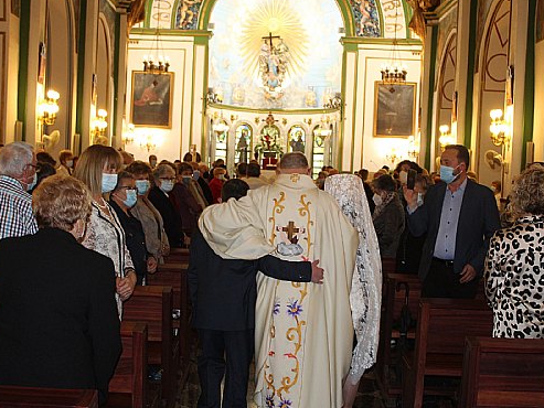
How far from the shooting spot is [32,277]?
3595 millimetres

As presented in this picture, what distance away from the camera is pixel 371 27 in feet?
103

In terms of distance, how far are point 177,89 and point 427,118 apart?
10.4m

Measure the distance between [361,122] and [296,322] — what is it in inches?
1028

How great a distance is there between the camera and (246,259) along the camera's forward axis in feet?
18.0

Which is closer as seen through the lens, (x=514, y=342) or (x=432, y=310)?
(x=514, y=342)

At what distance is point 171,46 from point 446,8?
39.0 feet

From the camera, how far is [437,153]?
22.7 m

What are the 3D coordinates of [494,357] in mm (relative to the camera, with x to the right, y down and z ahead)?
(1219, 842, 4740)

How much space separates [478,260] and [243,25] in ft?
93.6

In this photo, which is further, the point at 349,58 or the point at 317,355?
the point at 349,58

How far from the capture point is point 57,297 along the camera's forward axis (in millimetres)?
3579

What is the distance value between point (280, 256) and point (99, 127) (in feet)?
54.8

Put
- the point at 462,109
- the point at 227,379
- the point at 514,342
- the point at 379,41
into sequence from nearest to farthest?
the point at 514,342 → the point at 227,379 → the point at 462,109 → the point at 379,41

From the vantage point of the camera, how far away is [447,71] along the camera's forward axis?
2266 cm

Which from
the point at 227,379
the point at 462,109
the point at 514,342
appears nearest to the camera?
the point at 514,342

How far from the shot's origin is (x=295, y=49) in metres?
34.8

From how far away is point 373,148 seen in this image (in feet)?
102

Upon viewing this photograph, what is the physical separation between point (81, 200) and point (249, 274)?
6.74ft

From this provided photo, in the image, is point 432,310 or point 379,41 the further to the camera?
point 379,41

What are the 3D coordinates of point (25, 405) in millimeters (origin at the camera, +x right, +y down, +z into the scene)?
(-886, 725, 3150)

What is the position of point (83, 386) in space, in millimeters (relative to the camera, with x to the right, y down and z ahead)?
(-797, 771, 3690)

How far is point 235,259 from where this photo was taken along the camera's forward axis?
5634 mm
